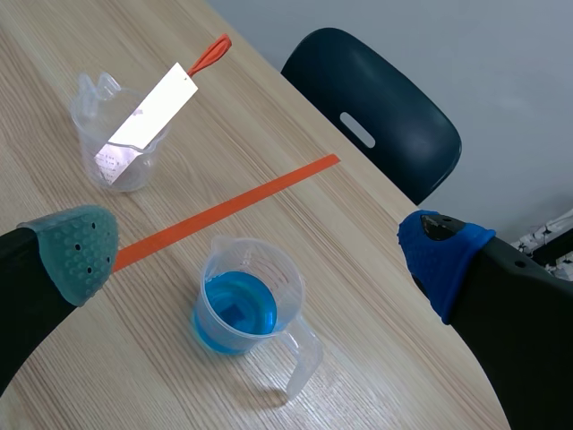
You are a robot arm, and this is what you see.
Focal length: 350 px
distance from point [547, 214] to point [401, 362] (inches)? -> About 63.4 inches.
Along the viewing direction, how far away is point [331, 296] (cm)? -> About 43.3 centimetres.
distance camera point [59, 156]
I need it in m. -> About 0.399 metres.
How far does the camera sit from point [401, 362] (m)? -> About 0.417 metres.
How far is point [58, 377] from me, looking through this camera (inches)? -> About 11.1 inches.
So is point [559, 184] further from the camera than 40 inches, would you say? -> Yes.
